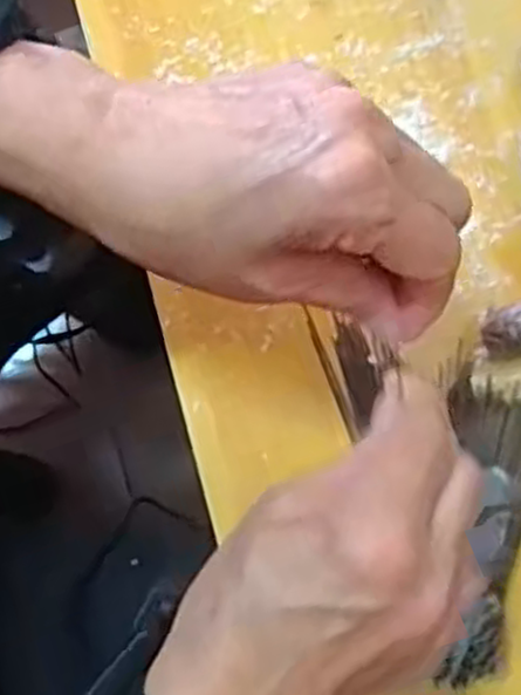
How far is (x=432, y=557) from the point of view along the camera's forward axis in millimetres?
260

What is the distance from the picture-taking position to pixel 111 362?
86.3 cm

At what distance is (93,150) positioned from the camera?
9.48 inches

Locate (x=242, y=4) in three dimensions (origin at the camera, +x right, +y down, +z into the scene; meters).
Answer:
(-0.009, -0.164, 0.405)

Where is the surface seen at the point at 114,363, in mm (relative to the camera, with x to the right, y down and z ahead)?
(-149, 16, 864)

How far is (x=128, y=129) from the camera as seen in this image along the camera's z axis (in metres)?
0.245

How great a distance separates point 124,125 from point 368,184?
72 mm

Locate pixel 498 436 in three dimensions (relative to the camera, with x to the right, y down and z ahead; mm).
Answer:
(100, 37, 371)

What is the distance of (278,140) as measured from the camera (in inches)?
9.44

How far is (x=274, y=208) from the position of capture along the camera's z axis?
23.7 centimetres

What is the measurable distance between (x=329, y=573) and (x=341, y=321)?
154mm

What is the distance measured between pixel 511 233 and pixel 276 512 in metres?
0.190

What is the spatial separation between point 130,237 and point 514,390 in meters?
0.202

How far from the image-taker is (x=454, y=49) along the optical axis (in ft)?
1.340

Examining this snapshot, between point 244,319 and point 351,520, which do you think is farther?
point 244,319

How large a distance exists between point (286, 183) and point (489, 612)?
203 millimetres

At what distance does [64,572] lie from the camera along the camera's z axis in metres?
0.470

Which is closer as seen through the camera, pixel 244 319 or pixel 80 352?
pixel 244 319

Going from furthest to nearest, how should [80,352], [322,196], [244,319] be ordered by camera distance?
[80,352] > [244,319] > [322,196]

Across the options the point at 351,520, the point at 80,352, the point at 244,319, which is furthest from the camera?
the point at 80,352

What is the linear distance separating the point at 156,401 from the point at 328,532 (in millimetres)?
628

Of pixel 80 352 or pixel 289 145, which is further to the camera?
pixel 80 352

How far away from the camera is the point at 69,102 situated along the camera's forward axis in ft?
0.797
